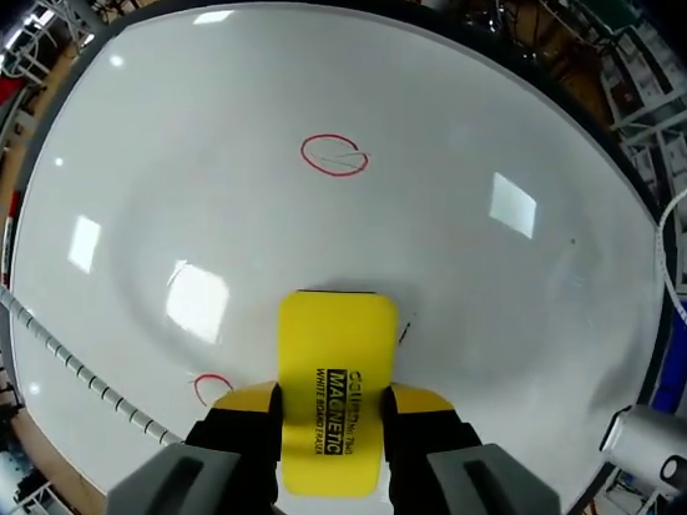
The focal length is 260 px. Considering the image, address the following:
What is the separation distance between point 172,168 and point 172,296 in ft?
0.27

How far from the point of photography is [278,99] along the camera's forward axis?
0.474 feet

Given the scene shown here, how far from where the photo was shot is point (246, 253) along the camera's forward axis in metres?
0.14

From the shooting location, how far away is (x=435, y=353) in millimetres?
138

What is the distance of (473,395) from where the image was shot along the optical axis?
0.14 metres

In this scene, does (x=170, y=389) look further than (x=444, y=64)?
No

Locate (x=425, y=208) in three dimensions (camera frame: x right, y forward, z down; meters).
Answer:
(0.047, 0.143, -0.028)

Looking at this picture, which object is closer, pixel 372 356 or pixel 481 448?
pixel 481 448

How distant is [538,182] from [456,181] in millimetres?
74

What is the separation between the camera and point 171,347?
13.1cm

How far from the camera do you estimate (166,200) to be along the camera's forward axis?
13.7cm

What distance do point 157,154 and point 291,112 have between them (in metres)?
0.10

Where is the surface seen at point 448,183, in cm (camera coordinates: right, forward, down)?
(6.3, 14.4, -4.4)

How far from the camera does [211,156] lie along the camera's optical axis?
140mm

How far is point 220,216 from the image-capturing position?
0.14 meters

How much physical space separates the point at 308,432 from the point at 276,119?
174mm

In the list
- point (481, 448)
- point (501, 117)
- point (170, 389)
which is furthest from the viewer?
point (501, 117)

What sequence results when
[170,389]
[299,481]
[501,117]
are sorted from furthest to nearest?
[501,117], [170,389], [299,481]

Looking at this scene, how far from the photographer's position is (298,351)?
10.7 cm

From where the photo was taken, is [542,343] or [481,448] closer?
[481,448]

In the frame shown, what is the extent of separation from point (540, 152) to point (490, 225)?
89mm

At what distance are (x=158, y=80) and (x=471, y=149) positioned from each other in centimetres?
25.3

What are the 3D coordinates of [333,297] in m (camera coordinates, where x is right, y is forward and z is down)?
(-0.004, 0.112, 0.017)
